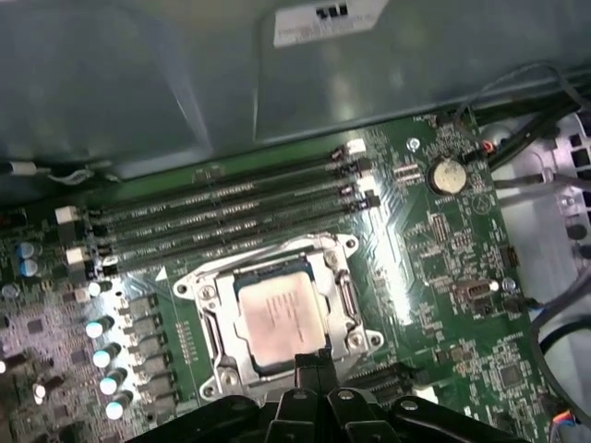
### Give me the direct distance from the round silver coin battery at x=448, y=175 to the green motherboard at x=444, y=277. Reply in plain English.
The green motherboard at x=444, y=277 lies at a distance from the round silver coin battery at x=448, y=175 of about 5.9 cm.

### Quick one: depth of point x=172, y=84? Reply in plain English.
The distance between the lens and point x=172, y=84 is 11.3 cm.

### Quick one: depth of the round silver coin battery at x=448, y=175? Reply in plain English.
The distance between the lens and the round silver coin battery at x=448, y=175 is 21.0 cm.

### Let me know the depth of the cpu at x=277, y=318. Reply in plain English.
The cpu at x=277, y=318 appears at a camera distance of 19.1 cm.

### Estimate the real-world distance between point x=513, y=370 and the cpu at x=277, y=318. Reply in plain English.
A straight line from point x=513, y=370 to the cpu at x=277, y=318 would be 14.5 cm long.

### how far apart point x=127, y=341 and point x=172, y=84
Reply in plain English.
From point x=127, y=341 to point x=172, y=84 it is 13.7 cm.

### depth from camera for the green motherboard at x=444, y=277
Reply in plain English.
Relative to the camera, the green motherboard at x=444, y=277 sits at a depth of 21.2 cm.

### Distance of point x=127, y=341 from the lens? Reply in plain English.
In camera coordinates, point x=127, y=341 has a depth of 18.8 cm.

